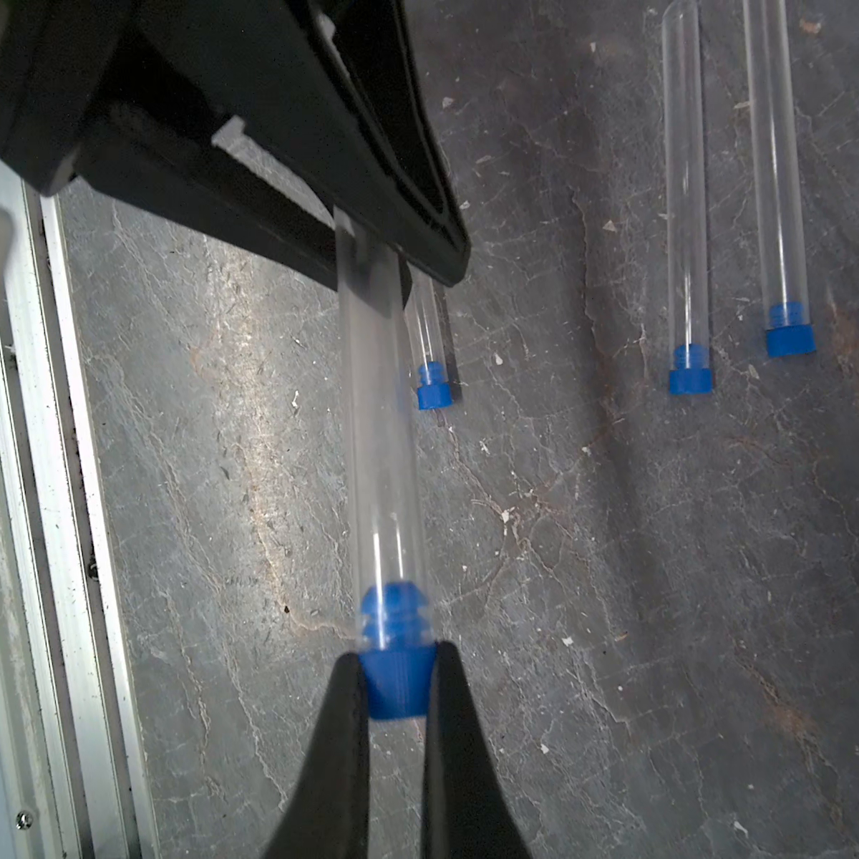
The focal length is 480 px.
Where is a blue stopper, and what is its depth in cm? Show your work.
Location: (396, 666)
Edge pixels: (360, 655), (433, 645)
Size in pixels = sqrt((433 - 360)^2 + (655 - 645)^2) = 74 px
Physical size ≈ 1.3 cm
Depth = focal length * physical size / size in pixels = 480 * 1.3 / 74 = 8.4 cm
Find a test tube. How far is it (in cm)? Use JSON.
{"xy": [768, 40], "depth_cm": 20.9}
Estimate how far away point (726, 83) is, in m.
0.212
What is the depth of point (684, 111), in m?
0.215
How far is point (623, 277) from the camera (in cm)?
22.2
